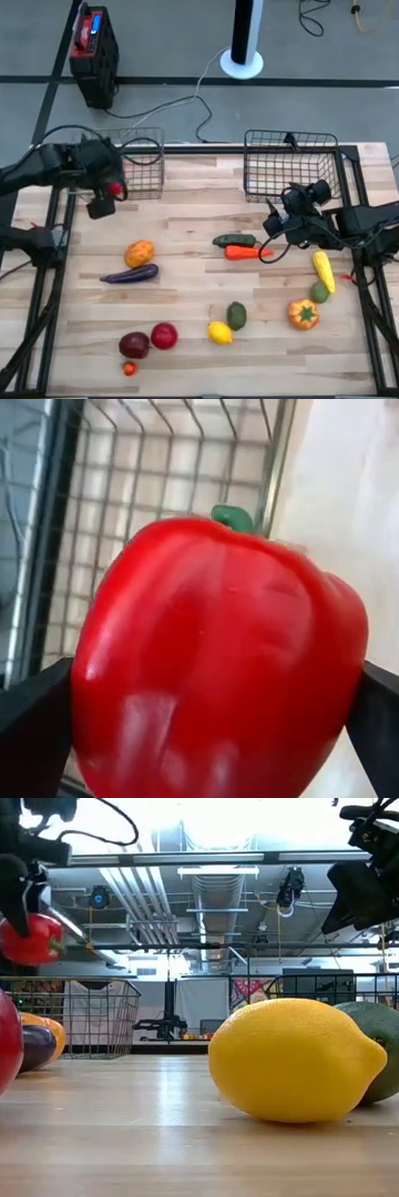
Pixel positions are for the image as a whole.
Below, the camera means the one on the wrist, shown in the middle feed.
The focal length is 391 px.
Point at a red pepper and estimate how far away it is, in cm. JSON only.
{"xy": [217, 669], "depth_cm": 8.4}
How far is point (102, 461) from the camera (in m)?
0.327
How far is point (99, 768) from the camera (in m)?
0.092
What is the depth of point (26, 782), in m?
0.075
